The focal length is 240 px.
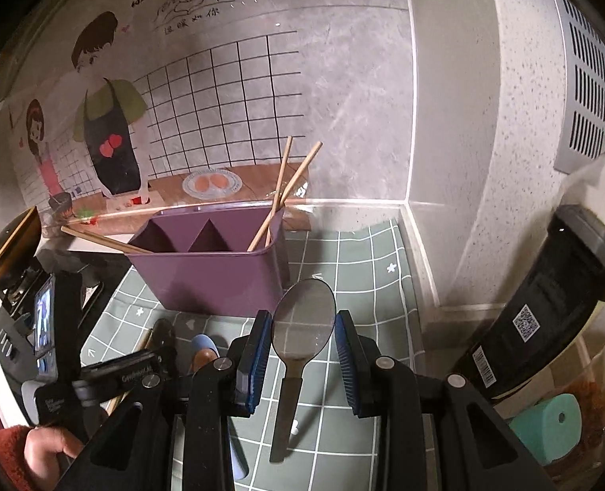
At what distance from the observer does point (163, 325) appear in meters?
0.273

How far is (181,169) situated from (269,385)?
0.359 metres

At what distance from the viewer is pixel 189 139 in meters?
0.333

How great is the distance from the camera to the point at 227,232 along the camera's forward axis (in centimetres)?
29.2

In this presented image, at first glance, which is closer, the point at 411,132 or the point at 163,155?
the point at 411,132

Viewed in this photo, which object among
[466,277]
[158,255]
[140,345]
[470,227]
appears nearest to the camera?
[470,227]

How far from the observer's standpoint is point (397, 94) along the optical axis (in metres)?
0.253

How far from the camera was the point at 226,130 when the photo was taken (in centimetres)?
32.0

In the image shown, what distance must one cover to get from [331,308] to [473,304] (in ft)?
0.541

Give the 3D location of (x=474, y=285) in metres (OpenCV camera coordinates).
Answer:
(0.152, 0.034, 0.175)

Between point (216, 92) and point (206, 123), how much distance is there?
52mm

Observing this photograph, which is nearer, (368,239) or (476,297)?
(476,297)

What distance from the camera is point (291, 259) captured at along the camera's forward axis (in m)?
0.355

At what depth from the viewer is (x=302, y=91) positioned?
27.2 cm

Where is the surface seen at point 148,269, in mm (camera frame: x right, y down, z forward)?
(-178, 27, 241)

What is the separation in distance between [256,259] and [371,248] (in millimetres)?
187

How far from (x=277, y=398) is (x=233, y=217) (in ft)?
0.671

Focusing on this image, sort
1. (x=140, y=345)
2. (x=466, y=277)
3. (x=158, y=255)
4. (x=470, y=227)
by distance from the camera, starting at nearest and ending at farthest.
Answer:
(x=470, y=227), (x=466, y=277), (x=158, y=255), (x=140, y=345)

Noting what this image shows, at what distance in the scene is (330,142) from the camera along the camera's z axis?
314 mm

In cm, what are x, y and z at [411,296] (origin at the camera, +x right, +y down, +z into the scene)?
(11.9, 5.5, 24.3)

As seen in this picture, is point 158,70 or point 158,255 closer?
point 158,255

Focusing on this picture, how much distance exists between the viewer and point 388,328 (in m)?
0.239

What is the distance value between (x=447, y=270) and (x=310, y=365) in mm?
162
